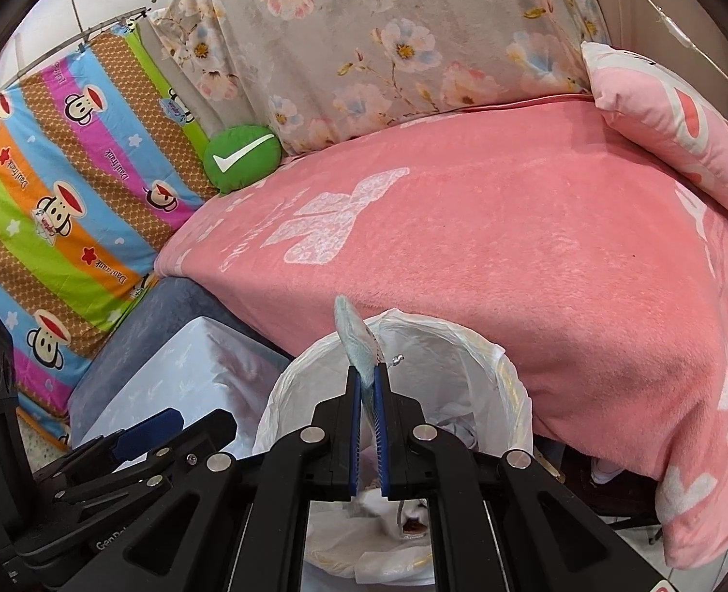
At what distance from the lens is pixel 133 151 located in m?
0.802

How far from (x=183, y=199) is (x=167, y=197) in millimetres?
79

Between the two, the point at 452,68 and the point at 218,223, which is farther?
the point at 218,223

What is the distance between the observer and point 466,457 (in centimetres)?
6.6

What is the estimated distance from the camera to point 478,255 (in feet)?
0.940

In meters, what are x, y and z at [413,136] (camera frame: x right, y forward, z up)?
(0.120, 0.652, 0.390)

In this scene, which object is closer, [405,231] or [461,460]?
[461,460]

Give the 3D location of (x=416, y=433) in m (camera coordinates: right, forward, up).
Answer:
(0.015, 0.077, -0.038)

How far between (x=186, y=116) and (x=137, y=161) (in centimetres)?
30.7

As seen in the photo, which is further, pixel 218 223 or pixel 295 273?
pixel 218 223

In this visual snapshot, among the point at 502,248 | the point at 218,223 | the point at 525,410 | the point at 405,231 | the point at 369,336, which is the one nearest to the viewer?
the point at 369,336

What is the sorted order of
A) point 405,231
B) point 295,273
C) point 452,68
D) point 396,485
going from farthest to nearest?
point 452,68
point 295,273
point 405,231
point 396,485

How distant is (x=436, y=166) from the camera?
0.474 m

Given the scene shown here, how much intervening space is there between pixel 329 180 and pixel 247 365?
1.439ft

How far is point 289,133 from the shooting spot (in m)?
1.031

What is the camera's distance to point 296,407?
30.5cm

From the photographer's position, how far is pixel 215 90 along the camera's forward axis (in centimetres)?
91.4

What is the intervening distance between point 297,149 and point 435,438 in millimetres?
1249

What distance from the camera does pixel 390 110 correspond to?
2.625 feet

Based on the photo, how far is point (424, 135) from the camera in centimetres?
62.7

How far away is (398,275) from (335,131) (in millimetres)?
893

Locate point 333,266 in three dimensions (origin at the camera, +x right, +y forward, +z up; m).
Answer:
(-0.038, 0.378, 0.037)

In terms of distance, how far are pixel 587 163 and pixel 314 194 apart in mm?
531
